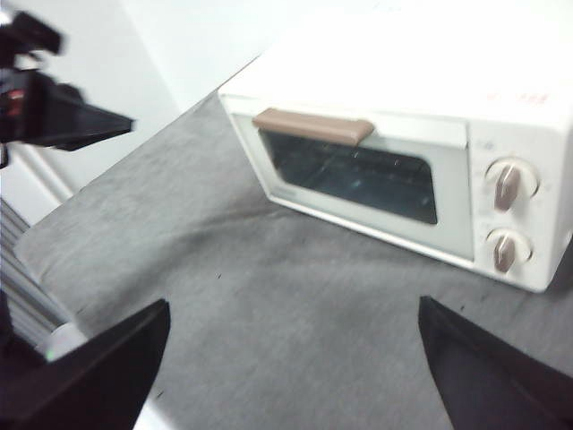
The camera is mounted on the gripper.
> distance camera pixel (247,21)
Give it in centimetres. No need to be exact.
Close to 104 centimetres.
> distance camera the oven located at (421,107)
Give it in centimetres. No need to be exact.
Close to 32 centimetres.
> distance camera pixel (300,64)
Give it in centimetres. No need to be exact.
Close to 45 centimetres.
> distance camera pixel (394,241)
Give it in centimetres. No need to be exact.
Close to 47 centimetres.
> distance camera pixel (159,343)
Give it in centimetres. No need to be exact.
Close to 11 centimetres.
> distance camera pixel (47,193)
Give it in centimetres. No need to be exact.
Close to 148 centimetres.
